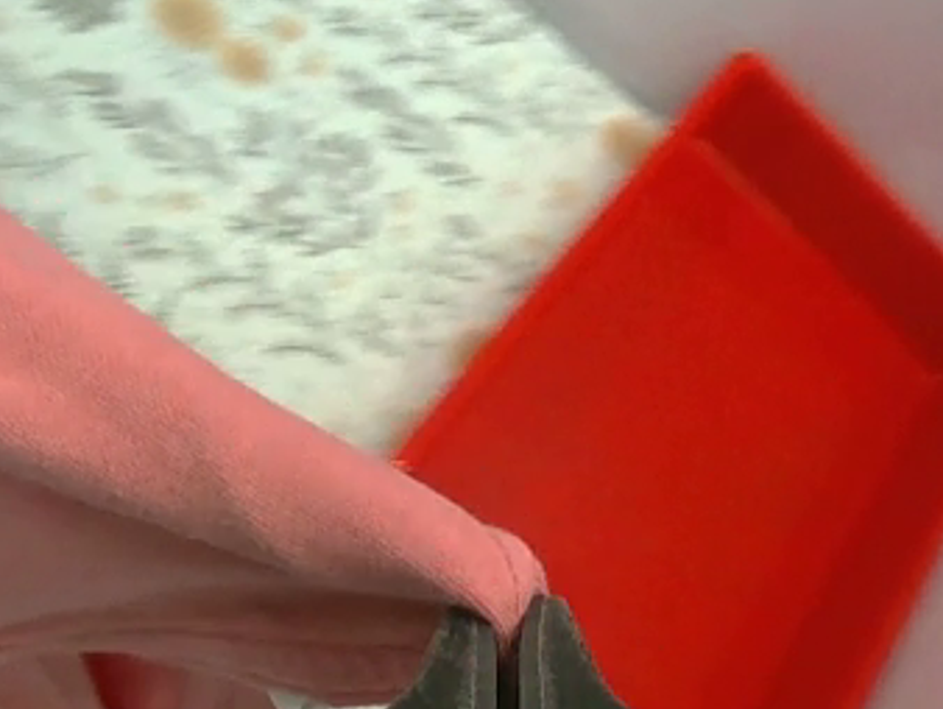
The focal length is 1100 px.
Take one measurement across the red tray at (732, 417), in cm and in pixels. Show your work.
Actual size ≈ 28.2 cm
Edges: (557, 266), (922, 582)
Size in the image = √((922 - 557)² + (582 - 266)²) = 483 px
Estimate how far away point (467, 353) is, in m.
0.657
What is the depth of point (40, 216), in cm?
57.3
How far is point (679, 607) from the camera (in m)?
0.666
